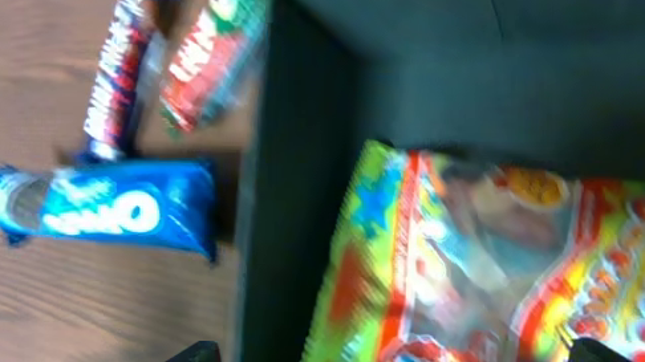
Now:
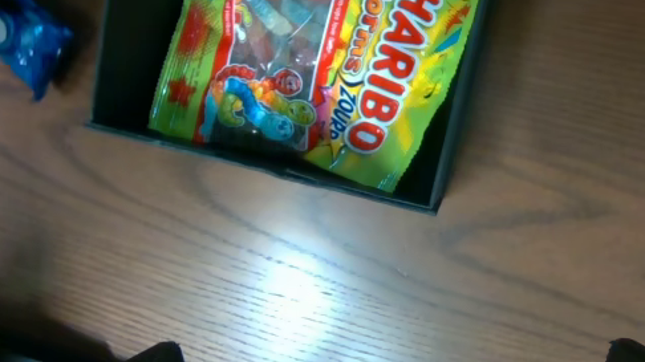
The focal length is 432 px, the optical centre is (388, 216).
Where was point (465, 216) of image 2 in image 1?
out of view
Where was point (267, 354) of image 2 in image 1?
out of view
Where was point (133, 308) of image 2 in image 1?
out of view
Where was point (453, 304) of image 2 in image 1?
out of view
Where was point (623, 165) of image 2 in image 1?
out of view
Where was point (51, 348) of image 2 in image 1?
out of view
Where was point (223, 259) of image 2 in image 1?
out of view
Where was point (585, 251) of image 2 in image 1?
out of view
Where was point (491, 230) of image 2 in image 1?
out of view
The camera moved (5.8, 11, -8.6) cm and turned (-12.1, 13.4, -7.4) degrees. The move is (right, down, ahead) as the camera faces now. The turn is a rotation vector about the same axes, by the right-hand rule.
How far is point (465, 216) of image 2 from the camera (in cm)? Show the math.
Same point in image 1: out of view, so can't triangulate
Estimated depth ≈ 28.7 cm
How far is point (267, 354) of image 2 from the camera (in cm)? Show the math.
Same point in image 1: out of view, so can't triangulate
Estimated depth ≈ 32.1 cm
